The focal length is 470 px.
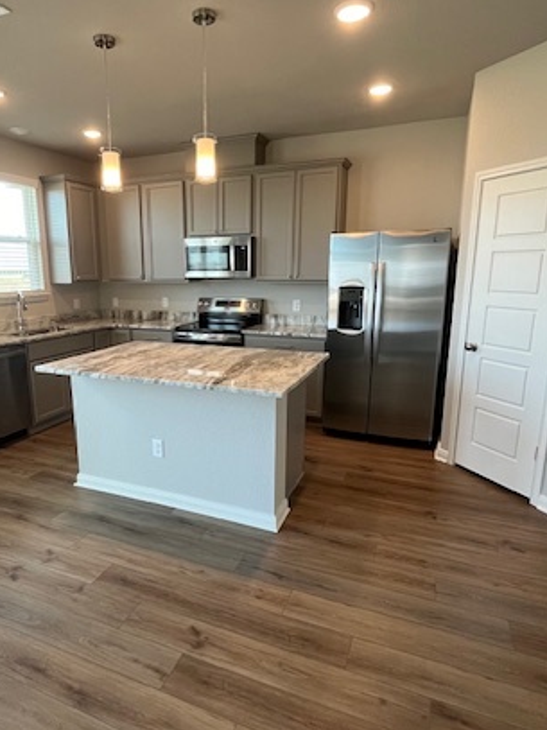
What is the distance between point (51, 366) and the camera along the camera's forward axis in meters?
2.64

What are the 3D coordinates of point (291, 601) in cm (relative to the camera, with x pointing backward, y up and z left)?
(-220, -111, -7)

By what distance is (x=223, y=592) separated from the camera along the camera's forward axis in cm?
223

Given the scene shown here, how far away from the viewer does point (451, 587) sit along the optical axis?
239cm

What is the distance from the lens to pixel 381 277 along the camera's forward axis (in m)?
4.06

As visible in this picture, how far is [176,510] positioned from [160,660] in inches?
46.3

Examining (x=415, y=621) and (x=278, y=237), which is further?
(x=278, y=237)

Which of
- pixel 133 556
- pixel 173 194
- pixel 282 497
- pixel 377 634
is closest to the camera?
pixel 377 634

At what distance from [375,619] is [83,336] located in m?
3.95

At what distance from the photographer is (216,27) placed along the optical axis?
101 inches

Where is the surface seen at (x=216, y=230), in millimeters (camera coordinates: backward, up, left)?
(-4917, 1414, 634)

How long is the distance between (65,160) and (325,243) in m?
3.17

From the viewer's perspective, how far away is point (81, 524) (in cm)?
273

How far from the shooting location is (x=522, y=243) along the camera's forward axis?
3230 millimetres

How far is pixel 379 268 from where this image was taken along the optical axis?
13.3 feet

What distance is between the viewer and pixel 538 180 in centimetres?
311

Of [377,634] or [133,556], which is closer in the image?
[377,634]

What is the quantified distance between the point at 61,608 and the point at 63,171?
15.8ft

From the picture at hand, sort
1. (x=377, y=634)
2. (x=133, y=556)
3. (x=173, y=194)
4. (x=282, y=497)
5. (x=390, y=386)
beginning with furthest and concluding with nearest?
(x=173, y=194)
(x=390, y=386)
(x=282, y=497)
(x=133, y=556)
(x=377, y=634)

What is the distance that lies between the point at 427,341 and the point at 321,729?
3010 mm

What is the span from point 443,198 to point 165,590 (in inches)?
163

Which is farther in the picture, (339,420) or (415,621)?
(339,420)

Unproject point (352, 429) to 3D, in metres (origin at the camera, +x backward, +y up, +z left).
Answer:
(-4.39, -0.59, -0.69)
